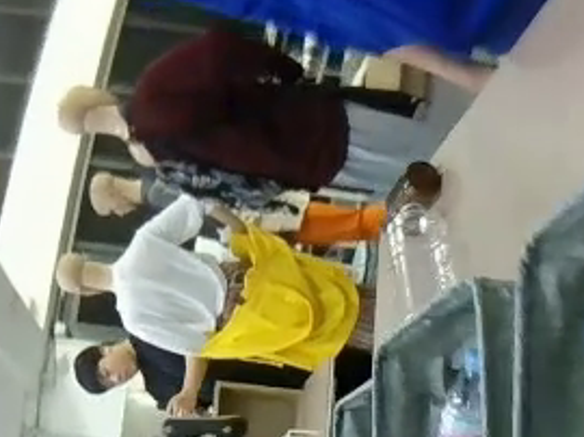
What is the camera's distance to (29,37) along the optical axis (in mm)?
5728

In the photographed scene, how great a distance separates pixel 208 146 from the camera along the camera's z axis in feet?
7.582

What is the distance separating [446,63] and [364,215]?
248.7cm

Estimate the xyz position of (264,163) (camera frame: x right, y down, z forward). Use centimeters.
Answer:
(-8.4, -16.9, 238.5)

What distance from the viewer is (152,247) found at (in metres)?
2.806

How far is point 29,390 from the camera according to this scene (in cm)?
566.3

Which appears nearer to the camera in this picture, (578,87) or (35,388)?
(578,87)

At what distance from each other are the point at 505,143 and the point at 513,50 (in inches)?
4.31

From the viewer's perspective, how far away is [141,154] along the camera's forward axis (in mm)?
2413

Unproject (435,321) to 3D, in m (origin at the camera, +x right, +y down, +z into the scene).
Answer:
(0.136, 0.097, 0.733)

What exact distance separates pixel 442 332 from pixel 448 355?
0.079 m

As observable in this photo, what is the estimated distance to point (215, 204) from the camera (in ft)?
8.928

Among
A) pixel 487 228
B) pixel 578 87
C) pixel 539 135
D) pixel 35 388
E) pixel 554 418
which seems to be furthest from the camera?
pixel 35 388

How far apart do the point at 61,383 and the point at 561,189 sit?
568.8cm

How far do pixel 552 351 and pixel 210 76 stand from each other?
6.051ft

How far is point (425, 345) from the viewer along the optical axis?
807mm

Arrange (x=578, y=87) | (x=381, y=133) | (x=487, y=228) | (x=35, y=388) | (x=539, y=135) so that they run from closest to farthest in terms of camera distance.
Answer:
(x=578, y=87), (x=539, y=135), (x=487, y=228), (x=381, y=133), (x=35, y=388)

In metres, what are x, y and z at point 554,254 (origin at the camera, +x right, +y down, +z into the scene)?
(0.189, 0.023, 0.545)

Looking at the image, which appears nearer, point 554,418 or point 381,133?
point 554,418

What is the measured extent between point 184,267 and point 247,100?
0.766 meters

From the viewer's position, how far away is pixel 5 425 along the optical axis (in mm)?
5084

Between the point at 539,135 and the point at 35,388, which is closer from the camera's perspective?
the point at 539,135

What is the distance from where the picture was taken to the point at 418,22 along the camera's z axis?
88.2cm
